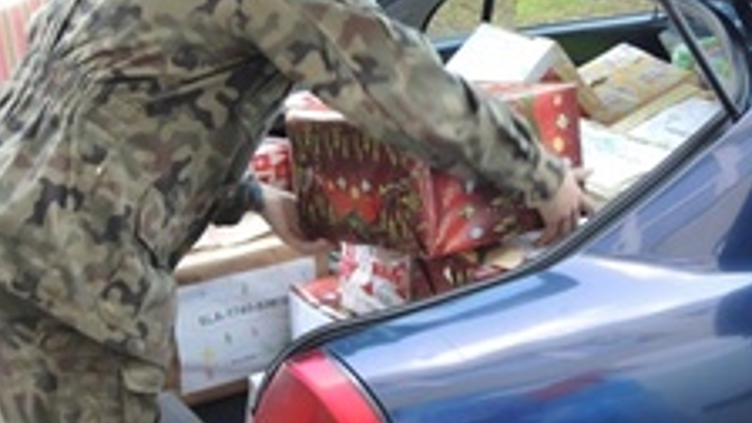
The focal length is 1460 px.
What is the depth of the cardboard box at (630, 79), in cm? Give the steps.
Edge pixels: (590, 118), (690, 70)
True size ≈ 24.1 cm
Size in pixels = √((690 - 590)² + (118 - 70)²) = 111 px
Depth = focal length · true size / size in pixels = 1460 · 24.1 / 111 = 317.0 cm
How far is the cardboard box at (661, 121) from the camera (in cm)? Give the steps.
Edge pixels: (629, 138), (712, 93)
True size ≈ 19.3 cm
Size in pixels = √((712 - 629)² + (138 - 93)²) = 94 px
Depth = focal length · true size / size in pixels = 1460 · 19.3 / 94 = 299.8 cm
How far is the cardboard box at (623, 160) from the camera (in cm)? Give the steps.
Edge pixels: (581, 154), (666, 154)
True size ≈ 16.4 cm
Size in pixels = 666 - 581 = 85 px
Depth = focal length · true size / size in pixels = 1460 · 16.4 / 85 = 281.7 cm
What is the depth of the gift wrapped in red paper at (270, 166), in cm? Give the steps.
Edge pixels: (272, 136), (272, 186)
True size ≈ 10.6 cm
Size in pixels = 186 - 136 = 50 px
Depth = focal length · true size / size in pixels = 1460 · 10.6 / 50 = 309.5 cm
